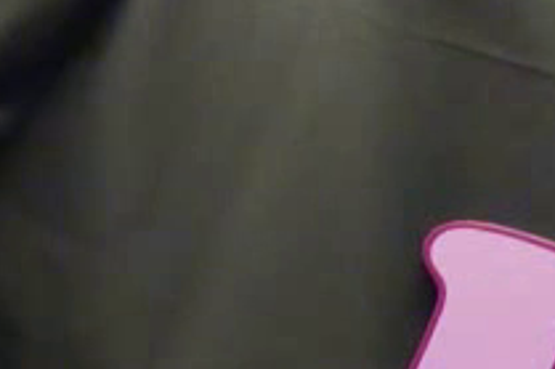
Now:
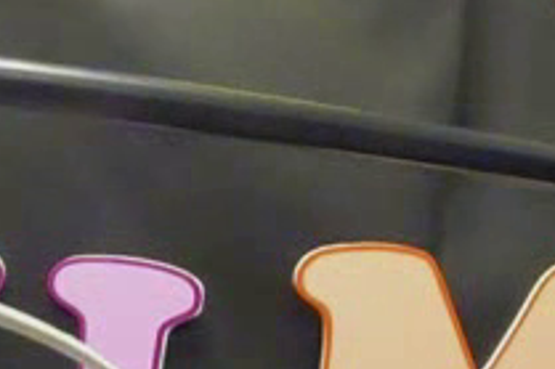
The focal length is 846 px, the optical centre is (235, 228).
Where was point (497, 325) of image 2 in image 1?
out of view
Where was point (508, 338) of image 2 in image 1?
out of view
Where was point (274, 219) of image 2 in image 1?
out of view
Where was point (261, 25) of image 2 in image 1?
out of view
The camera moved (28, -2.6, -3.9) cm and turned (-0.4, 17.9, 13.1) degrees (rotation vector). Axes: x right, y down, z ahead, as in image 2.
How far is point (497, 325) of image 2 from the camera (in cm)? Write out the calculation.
Same point in image 1: out of view, so can't triangulate
Depth by eye ≈ 64.7 cm
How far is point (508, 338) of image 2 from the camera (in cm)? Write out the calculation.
Same point in image 1: out of view, so can't triangulate
Depth by eye ≈ 63.7 cm
